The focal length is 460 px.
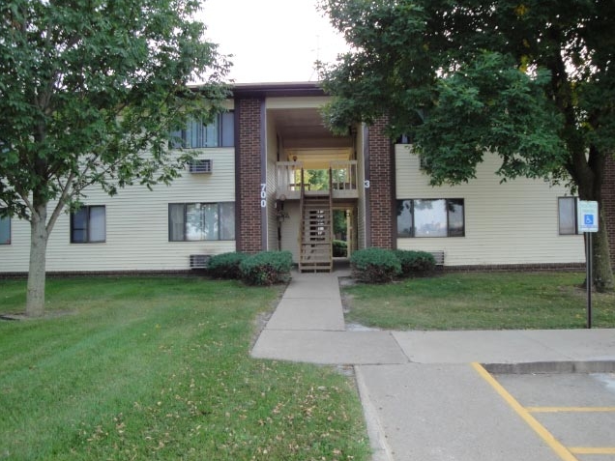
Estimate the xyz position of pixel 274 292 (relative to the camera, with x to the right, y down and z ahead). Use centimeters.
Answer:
(-78, 144, 1071)

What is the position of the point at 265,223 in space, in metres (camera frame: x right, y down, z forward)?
(-1.34, -0.22, 14.63)

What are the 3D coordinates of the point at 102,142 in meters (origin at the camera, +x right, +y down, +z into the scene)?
(-3.57, -1.53, 7.99)

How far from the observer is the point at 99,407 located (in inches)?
149

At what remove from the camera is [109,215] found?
49.5 ft

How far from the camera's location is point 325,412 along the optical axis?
12.5 ft

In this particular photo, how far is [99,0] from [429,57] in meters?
5.66

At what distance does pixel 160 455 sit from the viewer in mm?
3040

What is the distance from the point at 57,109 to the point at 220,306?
447 cm

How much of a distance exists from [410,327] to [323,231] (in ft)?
29.6

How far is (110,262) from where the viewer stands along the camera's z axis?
15.1 meters

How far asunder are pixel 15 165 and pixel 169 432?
20.1ft

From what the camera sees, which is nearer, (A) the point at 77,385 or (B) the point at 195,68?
(A) the point at 77,385

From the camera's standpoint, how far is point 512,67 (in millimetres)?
7444

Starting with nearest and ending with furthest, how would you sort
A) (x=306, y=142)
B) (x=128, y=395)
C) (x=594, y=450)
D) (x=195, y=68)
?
(x=594, y=450) → (x=128, y=395) → (x=195, y=68) → (x=306, y=142)

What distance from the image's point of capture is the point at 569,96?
30.4 feet

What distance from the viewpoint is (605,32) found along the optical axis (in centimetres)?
839

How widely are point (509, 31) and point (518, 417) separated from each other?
7.10 metres

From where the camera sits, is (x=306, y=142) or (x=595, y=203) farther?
(x=306, y=142)

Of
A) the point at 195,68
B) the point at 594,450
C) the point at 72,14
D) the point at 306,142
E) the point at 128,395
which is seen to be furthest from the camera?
the point at 306,142

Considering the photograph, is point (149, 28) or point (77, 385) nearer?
point (77, 385)

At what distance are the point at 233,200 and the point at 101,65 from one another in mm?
7537

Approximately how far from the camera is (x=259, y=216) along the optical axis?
14641 mm
